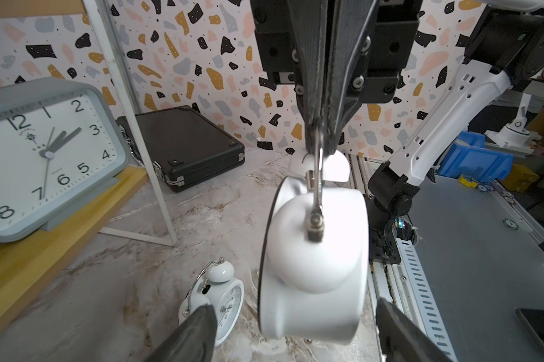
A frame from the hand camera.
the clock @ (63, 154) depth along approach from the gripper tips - 0.149 metres
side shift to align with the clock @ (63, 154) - Left: 0.240 metres
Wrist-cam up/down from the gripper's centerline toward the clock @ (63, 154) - Up
